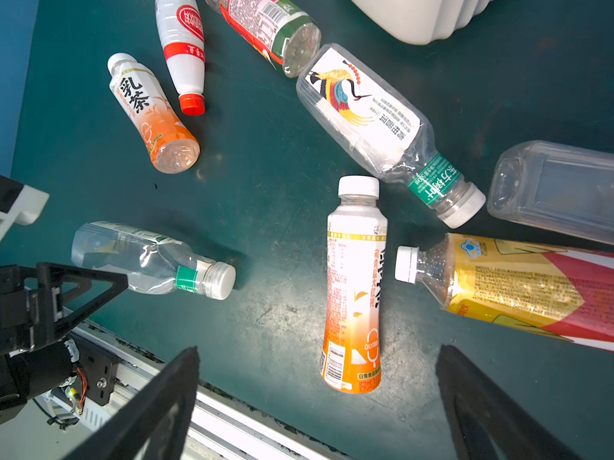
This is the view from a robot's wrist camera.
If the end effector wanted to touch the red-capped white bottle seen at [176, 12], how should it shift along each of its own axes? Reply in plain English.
Measured from the fingertips in the gripper frame, the red-capped white bottle seen at [176, 12] lies 16.8 centimeters left, 14.6 centimeters up and 33.9 centimeters forward.
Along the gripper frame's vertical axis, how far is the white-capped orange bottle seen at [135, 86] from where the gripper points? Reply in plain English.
For the arm to point straight at the white-capped orange bottle seen at [135, 86], its up/down shift in the gripper's own frame is 6.8 centimeters up.
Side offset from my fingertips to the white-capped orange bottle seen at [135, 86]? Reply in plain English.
The lateral shift required before the jaws line up with the white-capped orange bottle seen at [135, 86] is 23.2 centimeters left.
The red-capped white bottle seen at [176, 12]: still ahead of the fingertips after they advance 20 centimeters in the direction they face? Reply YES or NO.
YES
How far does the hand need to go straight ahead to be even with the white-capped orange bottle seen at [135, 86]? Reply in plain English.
Along the gripper's pointing direction, the white-capped orange bottle seen at [135, 86] lies ahead of the fingertips by 32.1 centimeters.
